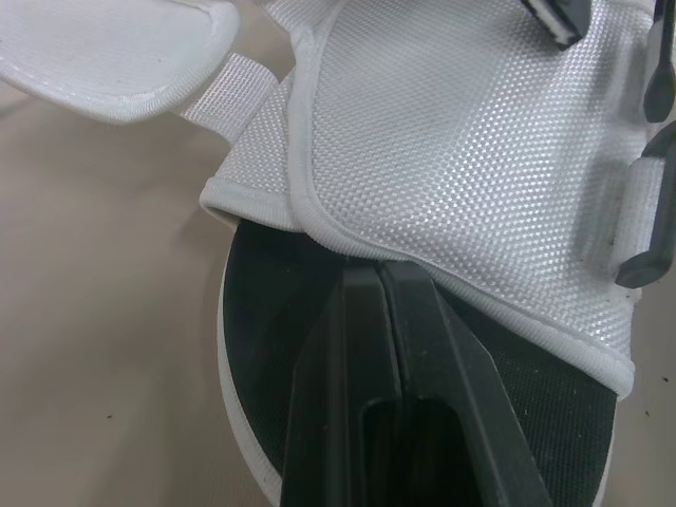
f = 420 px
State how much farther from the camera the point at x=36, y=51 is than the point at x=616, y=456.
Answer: Looks like 1.2 inches.
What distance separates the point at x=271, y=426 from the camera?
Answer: Approximately 3.4 inches.
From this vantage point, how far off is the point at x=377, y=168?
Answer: It's 3.6 inches away.
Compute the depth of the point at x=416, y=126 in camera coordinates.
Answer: Close to 3.7 inches.
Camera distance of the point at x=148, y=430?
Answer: 3.9 inches.
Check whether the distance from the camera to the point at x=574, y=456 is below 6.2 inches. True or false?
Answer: true
